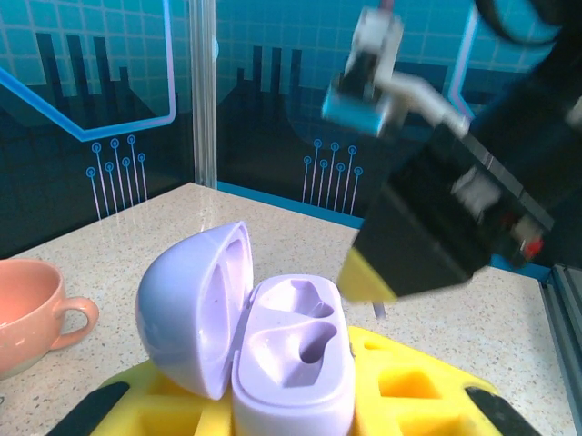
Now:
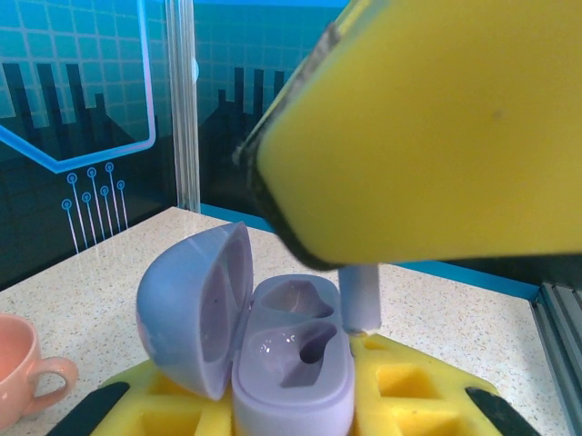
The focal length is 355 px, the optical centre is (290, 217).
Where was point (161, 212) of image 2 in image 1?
[179, 187]
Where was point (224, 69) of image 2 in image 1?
[243, 48]
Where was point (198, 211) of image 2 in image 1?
[215, 187]
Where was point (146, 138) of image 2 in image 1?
[167, 113]
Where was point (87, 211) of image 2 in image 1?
[110, 180]
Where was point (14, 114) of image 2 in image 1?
[45, 82]
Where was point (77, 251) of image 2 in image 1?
[99, 217]
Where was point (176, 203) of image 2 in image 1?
[194, 180]
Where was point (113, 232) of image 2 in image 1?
[133, 203]
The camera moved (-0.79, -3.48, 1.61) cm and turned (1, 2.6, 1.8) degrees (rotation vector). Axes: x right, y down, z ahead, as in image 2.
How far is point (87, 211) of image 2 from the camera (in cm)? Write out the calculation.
Match in image 1: (110, 180)
Lens distortion: small
Without the rotation = (110, 180) rotated by (-1, -2.6, -1.8) degrees = (89, 191)
Parallax in y = 191 - 211 = -20 px
Pixels from centre = 191 - 217 = -26 px
Depth = (focal length · move down - pixels from centre · move ahead) / parallax = (355 · (-3.48) - (-26) · 1.61) / (-20) = (-1235.4 - (-41.86)) / (-20) = -1193.54 / (-20) = 59.7 cm
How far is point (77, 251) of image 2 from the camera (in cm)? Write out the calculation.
Match in image 1: (99, 217)
Lens distortion: small
Without the rotation = (99, 217) rotated by (-1, -2.6, -1.8) degrees = (78, 230)
Parallax in y = 230 - 251 = -21 px
Pixels from centre = 230 - 217 = 13 px
Depth = (focal length · move down - pixels from centre · move ahead) / parallax = (355 · (-3.48) - 13 · 1.61) / (-21) = (-1235.4 - 20.93) / (-21) = -1256.33 / (-21) = 59.8 cm
